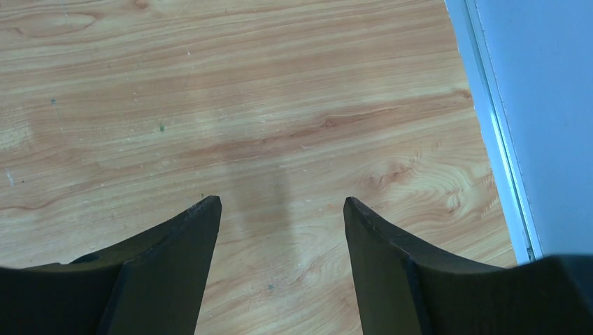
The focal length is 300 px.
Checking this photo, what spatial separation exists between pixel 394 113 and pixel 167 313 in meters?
0.22

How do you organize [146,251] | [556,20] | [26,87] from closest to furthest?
[146,251], [26,87], [556,20]

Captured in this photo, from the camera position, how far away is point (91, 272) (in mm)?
56

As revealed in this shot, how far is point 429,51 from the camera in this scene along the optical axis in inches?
10.60

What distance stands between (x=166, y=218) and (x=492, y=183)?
0.28 m

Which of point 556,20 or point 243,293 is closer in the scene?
point 243,293

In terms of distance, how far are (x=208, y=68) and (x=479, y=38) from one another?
289mm

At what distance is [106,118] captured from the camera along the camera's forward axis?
0.20 meters

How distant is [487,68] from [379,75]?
0.502 ft

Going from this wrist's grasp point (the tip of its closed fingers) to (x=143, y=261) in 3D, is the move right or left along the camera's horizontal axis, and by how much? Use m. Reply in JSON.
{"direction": "left", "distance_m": 0.031}

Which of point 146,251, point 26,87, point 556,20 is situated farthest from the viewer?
point 556,20

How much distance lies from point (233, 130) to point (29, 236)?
140mm

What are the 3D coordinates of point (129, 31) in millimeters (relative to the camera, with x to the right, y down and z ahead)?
(-113, -92, 204)

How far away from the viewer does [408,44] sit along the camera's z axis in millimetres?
263

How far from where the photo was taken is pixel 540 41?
0.30 metres

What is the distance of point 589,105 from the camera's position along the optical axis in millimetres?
278

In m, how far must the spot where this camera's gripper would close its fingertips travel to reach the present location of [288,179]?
0.08

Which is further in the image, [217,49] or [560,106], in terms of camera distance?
[560,106]

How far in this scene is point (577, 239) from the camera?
0.32m

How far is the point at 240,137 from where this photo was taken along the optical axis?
0.22 m

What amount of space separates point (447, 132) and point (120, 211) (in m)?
0.27

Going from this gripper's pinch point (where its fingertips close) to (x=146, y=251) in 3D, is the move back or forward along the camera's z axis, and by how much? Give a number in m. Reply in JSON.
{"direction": "back", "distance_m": 0.069}

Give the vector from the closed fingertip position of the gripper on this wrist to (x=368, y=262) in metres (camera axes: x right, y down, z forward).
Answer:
(0.032, 0.014, -0.046)

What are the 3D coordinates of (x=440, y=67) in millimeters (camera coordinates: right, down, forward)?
(134, -89, 271)

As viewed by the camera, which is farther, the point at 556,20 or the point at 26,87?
the point at 556,20

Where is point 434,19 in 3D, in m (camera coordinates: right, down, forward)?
(0.129, -0.134, 0.274)

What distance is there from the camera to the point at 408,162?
0.835ft
